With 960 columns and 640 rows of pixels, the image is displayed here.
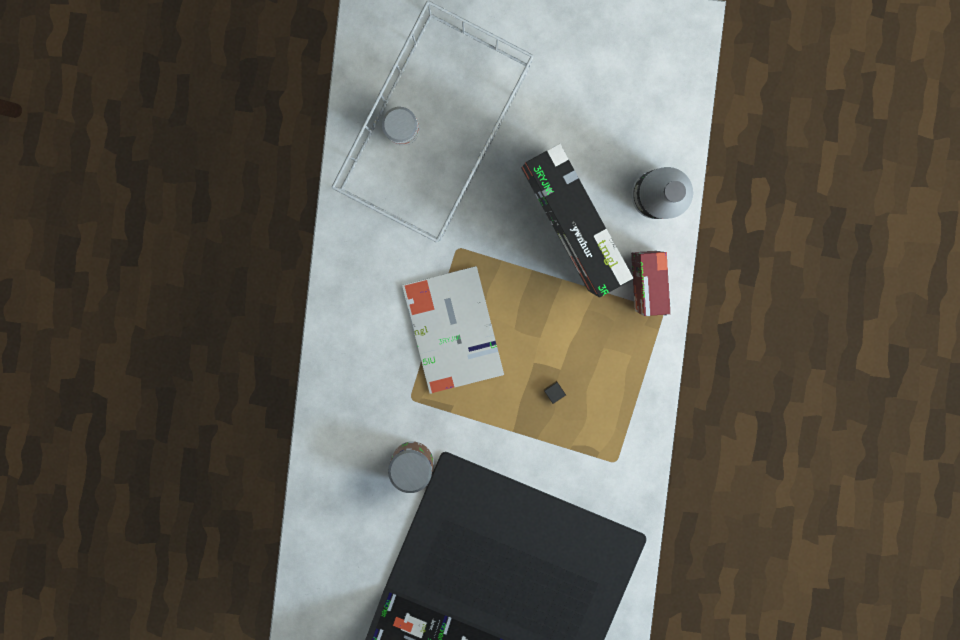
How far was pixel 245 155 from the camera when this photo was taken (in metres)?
3.683

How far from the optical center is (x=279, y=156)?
368.4 cm

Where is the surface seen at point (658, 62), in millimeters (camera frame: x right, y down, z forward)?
(278, -401, 2997)

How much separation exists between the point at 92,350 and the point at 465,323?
3.300 feet

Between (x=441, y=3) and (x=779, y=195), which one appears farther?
(x=779, y=195)

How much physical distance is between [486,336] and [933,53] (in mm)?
1212

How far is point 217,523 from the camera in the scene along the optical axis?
12.200 feet

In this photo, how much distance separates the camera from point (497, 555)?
9.913 ft

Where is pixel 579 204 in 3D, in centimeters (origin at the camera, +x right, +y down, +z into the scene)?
(14.1, -16.4, 272.4)

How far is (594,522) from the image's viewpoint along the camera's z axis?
3.020m

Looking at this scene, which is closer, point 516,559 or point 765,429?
point 516,559

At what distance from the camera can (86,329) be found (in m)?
3.699

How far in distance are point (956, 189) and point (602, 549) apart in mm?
1157

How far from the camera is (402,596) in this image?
9.907 ft

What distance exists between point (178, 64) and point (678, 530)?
1.313m

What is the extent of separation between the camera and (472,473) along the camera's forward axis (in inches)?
118.74

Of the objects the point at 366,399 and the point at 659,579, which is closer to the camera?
the point at 366,399
